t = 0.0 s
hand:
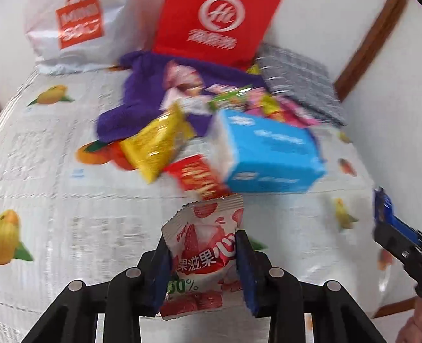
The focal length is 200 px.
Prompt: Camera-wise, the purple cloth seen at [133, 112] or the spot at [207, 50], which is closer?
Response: The purple cloth seen at [133, 112].

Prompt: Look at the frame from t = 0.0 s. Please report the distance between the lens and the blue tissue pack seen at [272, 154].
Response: Approximately 218 mm.

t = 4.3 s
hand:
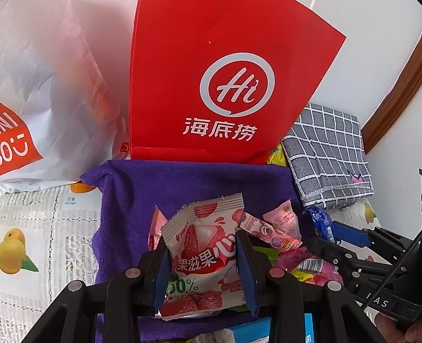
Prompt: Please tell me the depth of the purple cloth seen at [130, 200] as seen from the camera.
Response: Approximately 233 mm.

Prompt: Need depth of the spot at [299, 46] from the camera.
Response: Approximately 164 mm.

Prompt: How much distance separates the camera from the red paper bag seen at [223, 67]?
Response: Approximately 176 mm.

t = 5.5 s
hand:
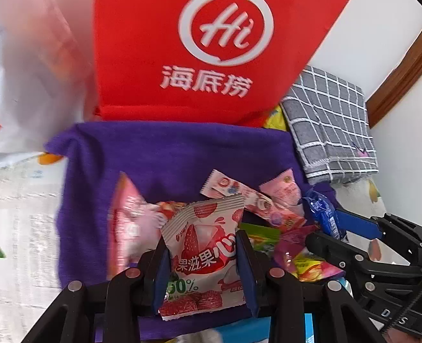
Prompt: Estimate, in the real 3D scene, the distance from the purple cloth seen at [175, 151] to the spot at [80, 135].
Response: Approximately 111 mm.

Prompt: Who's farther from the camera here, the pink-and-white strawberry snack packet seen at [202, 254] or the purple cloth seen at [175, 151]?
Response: The purple cloth.

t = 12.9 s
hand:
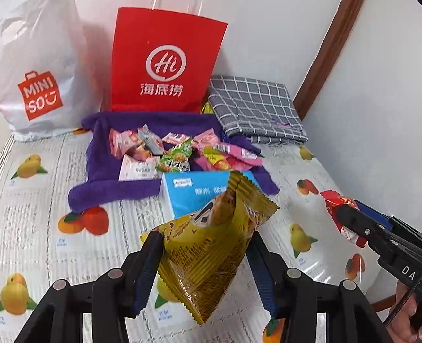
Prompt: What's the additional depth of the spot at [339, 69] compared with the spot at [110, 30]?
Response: Approximately 228 mm.

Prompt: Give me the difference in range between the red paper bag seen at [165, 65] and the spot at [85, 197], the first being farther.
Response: Approximately 114 mm.

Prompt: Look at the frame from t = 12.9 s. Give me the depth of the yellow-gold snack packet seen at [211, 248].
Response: Approximately 96 mm.

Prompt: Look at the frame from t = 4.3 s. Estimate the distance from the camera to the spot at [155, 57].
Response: Approximately 153 mm.

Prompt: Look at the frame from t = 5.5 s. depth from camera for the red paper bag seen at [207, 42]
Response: Approximately 149 mm.

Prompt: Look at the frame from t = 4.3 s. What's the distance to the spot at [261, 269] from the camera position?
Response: Approximately 80 mm.

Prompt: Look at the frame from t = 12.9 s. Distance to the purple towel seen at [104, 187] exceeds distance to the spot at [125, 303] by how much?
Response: Approximately 204 mm.

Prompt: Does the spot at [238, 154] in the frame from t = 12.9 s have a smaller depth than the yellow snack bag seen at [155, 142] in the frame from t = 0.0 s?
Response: Nope.

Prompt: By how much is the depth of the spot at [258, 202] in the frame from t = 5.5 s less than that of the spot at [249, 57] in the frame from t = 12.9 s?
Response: 331 mm.

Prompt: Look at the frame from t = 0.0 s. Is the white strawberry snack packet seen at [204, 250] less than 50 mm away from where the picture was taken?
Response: Nope.

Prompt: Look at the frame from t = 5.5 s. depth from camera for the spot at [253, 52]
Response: Approximately 164 mm.

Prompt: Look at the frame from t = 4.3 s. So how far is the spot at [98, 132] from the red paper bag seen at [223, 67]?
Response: Approximately 161 mm.

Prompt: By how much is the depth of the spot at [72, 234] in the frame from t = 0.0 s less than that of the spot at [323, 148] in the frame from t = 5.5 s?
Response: 107 mm.

